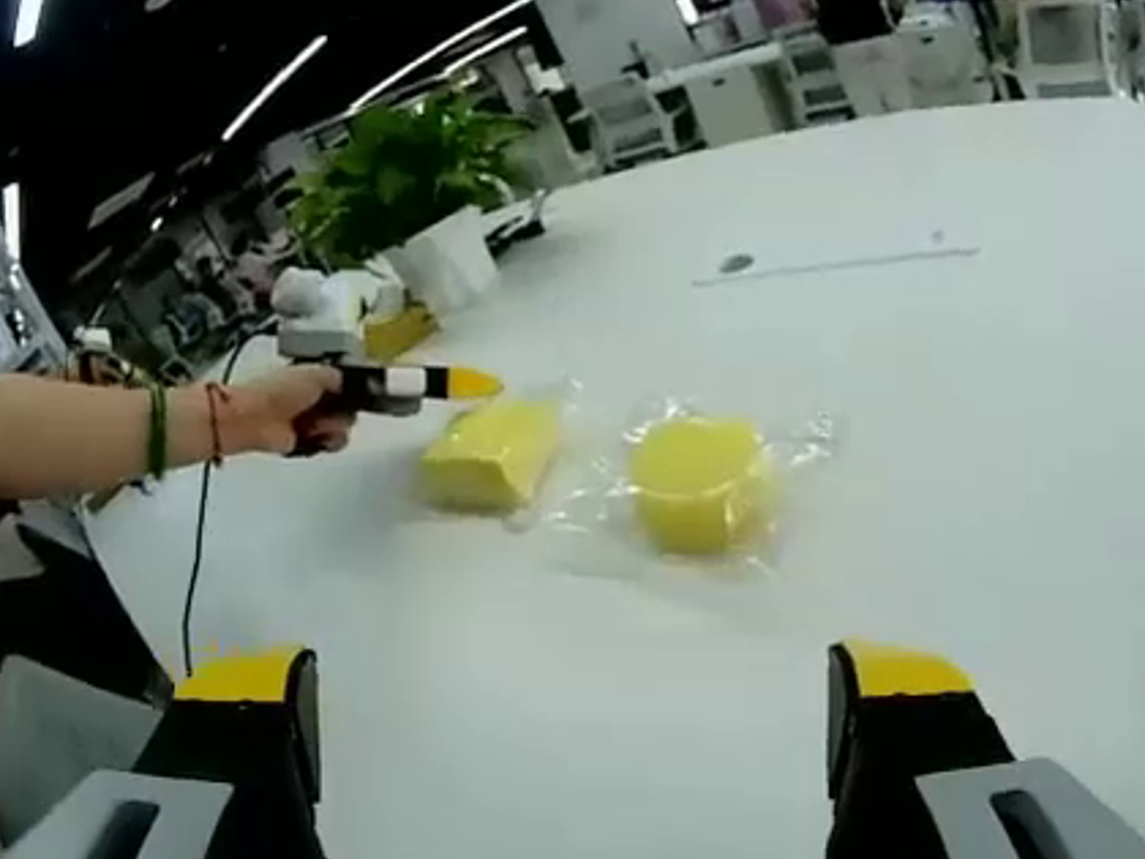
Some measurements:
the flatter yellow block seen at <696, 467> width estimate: 71 mm
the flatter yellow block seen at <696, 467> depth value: 296 mm
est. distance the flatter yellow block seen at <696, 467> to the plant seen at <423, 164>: 625 mm
